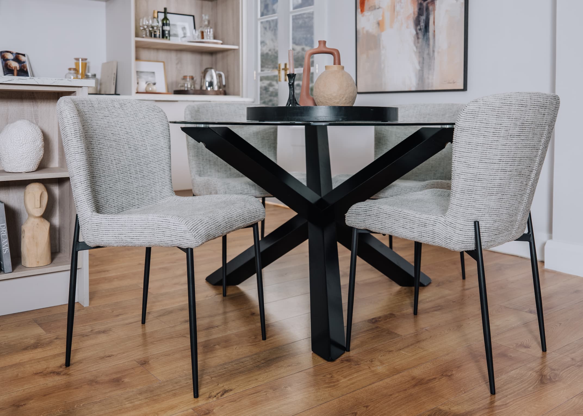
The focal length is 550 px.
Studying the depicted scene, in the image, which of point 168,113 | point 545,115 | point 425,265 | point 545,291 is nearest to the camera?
point 545,115

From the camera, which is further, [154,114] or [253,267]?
[253,267]

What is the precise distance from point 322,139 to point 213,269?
0.98 m

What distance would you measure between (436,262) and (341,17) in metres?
2.15

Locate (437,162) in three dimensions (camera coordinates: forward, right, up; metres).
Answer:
(2.76, 0.73, 0.23)

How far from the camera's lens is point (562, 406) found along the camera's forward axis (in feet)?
4.77

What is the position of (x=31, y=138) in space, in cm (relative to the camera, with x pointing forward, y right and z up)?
(212, -100, 27)

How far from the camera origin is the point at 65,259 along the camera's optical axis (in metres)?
2.29

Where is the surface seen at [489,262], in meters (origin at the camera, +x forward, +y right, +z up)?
(2.96, 1.06, -0.30)

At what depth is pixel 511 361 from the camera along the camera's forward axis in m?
1.73

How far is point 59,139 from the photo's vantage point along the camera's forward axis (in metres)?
2.33

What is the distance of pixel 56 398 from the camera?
1.50 metres

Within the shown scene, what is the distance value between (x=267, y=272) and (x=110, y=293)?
0.77 metres

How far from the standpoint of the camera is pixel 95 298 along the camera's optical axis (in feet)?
7.65

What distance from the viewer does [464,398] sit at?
4.93 feet

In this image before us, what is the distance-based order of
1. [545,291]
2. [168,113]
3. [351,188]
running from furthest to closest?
[168,113] → [545,291] → [351,188]

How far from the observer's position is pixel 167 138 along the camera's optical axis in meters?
2.02

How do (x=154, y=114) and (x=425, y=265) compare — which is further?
(x=425, y=265)

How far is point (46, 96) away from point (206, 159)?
77 centimetres

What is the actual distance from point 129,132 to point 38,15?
2944 millimetres

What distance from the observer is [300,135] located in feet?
14.9

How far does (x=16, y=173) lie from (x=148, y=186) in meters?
0.55

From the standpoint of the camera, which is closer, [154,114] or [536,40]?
[154,114]
